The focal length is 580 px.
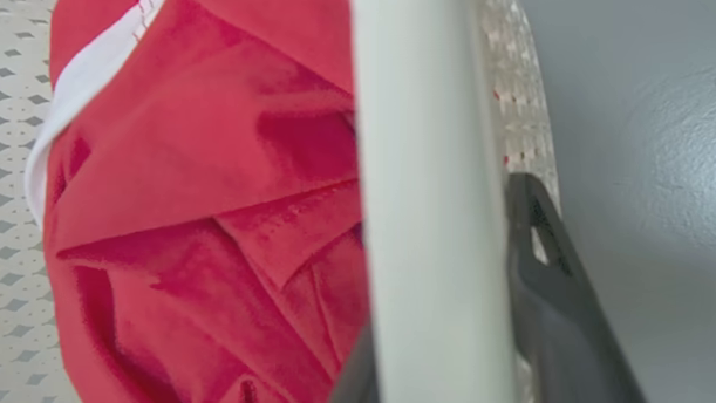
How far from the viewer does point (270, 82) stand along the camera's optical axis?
0.152 m

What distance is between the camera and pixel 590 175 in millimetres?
191

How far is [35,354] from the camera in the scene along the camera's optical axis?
0.841 feet

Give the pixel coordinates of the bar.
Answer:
(416, 76)

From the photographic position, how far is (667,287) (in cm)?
18.3

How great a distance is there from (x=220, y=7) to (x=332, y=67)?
0.037 m

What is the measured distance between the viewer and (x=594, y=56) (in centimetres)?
18.7

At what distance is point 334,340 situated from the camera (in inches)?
6.22

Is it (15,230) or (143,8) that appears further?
(15,230)

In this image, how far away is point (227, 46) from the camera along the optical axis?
0.533ft

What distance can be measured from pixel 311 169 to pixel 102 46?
91 millimetres

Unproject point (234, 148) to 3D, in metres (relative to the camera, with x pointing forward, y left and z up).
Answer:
(0.153, 0.030, 0.014)

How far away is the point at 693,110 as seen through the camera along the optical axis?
17.4cm

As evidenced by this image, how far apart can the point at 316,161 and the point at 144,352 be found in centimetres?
7.8

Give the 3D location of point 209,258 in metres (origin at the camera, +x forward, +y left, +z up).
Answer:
(0.166, 0.039, -0.015)

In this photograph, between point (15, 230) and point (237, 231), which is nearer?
point (237, 231)

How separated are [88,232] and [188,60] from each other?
0.174 feet
